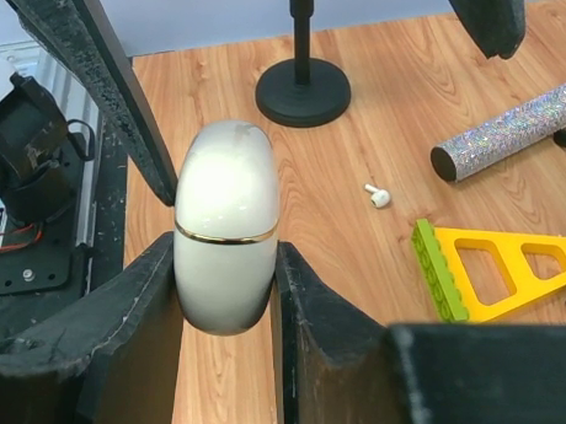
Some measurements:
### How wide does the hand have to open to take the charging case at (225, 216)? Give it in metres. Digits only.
0.021

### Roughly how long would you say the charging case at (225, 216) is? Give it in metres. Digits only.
0.047

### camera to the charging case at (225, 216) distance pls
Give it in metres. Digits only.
0.102

